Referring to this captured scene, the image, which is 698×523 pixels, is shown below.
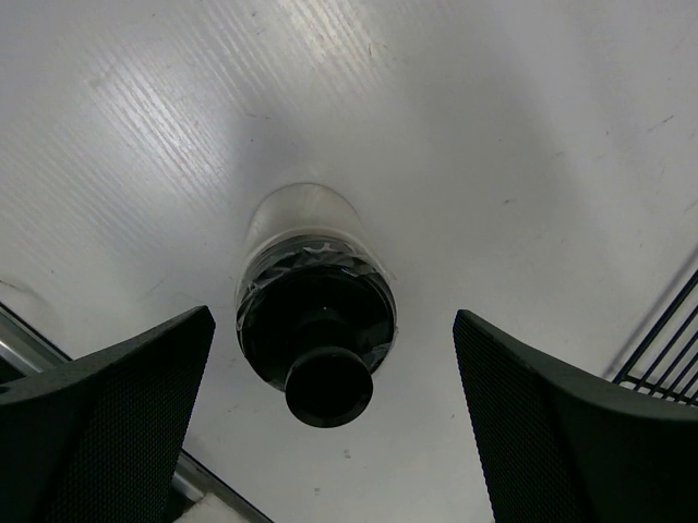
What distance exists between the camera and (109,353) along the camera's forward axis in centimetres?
10.0

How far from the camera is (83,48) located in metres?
0.20

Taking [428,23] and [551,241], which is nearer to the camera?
[428,23]

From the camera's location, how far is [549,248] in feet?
0.88

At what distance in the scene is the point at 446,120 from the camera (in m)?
0.23

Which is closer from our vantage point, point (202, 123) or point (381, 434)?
point (202, 123)

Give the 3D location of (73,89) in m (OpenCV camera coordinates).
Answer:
(-0.133, -0.085, 0.205)

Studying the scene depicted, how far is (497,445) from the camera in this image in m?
0.11

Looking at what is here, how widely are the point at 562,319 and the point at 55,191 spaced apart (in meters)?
0.32

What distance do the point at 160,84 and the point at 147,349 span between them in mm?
157

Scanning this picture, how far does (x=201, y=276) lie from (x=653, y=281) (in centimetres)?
29.8

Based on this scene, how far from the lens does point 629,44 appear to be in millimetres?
228

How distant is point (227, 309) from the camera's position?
0.851 feet

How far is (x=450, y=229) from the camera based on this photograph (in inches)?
10.08

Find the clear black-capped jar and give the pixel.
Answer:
(316, 327)

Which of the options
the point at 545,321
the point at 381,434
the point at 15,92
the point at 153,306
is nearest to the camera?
the point at 15,92

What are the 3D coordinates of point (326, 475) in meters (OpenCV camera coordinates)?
(-0.016, 0.160, 0.321)

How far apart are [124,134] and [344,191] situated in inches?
4.60
